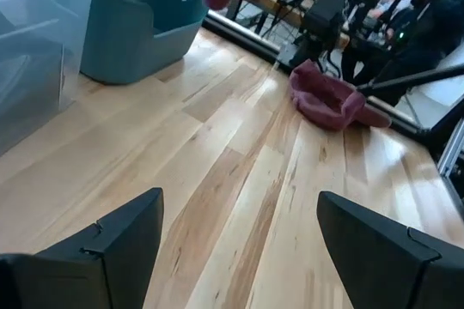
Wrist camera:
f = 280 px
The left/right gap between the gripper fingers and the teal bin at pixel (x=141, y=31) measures 11.1cm left.
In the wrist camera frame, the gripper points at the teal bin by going up.
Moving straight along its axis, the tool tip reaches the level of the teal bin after 26.5cm.
